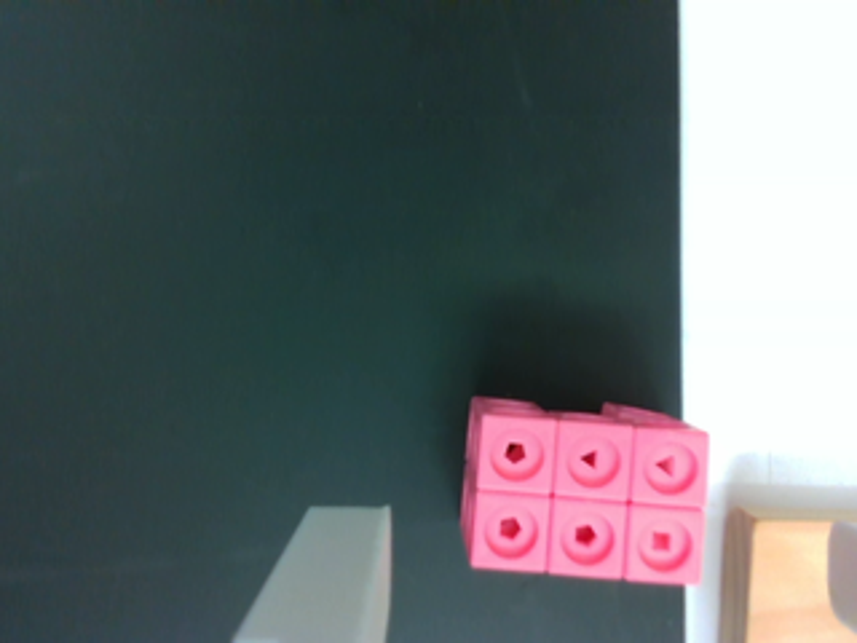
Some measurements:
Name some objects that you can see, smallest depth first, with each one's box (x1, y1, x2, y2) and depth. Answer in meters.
1. pink plastic cube block: [554, 413, 635, 501]; 0.207 m
2. pink plastic cube block: [629, 426, 710, 506]; 0.208 m
3. pink plastic cube block: [549, 498, 627, 579]; 0.209 m
4. pink plastic cube block: [624, 506, 704, 584]; 0.211 m
5. pink plastic cube block: [463, 490, 552, 573]; 0.213 m
6. pink plastic cube block: [469, 399, 557, 496]; 0.213 m
7. pink plastic cube block: [603, 402, 686, 426]; 0.231 m
8. light wooden block: [720, 509, 857, 643]; 0.231 m

